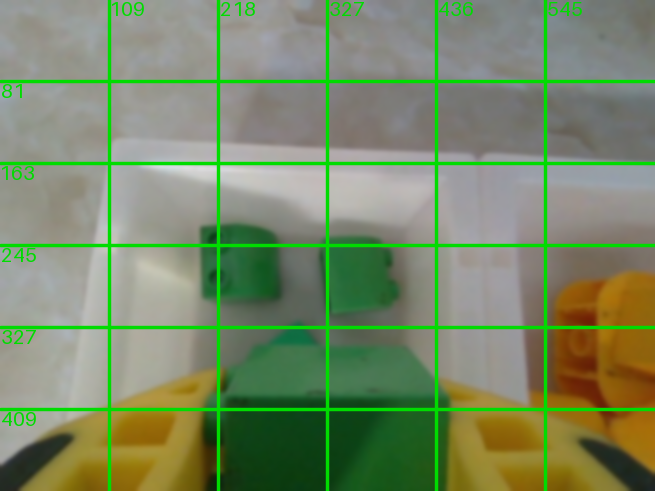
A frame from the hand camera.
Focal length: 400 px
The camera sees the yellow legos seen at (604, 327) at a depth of 16.5 centimetres.
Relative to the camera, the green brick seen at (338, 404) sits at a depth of 6.0 centimetres.
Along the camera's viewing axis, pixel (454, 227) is 12.6 centimetres out.
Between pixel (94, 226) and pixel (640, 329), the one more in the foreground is pixel (640, 329).
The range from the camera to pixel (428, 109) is 22.3 centimetres.
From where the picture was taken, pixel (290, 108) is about 22.1 centimetres away.
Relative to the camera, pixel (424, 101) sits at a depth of 22.4 centimetres.
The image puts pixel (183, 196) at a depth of 14.6 centimetres.
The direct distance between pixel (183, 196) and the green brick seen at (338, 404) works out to 10.9 centimetres.
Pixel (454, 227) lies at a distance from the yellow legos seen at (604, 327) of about 9.3 centimetres.
